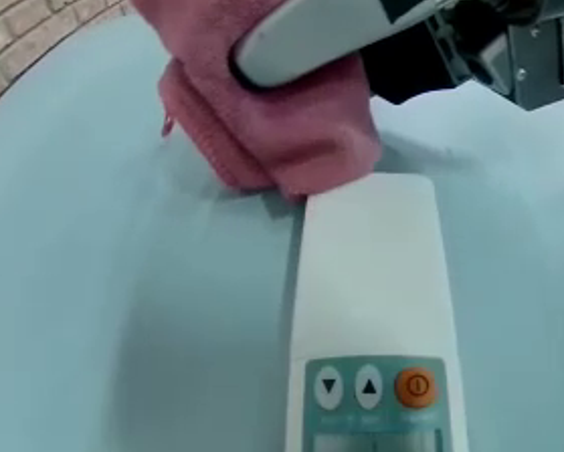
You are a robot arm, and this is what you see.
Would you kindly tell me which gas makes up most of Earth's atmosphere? Nitrogen
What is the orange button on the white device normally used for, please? It is normally used to turn the device on or off.
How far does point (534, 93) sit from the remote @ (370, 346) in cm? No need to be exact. 15 centimetres
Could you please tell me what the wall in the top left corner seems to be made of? Bricks
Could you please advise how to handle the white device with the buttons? Hold it by the sides, avoiding the buttons.
